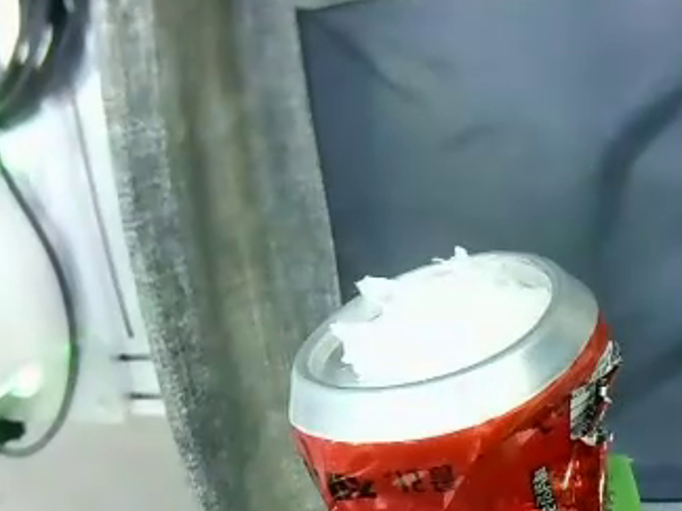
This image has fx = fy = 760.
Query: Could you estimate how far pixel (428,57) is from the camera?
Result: 254 millimeters.
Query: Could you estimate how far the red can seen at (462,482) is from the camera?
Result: 110 millimeters.
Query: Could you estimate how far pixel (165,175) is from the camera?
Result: 224 millimeters.
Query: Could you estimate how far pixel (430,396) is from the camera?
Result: 110 millimeters.
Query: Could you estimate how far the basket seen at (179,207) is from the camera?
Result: 232 millimeters.
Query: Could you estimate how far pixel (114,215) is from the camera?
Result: 484 millimeters.
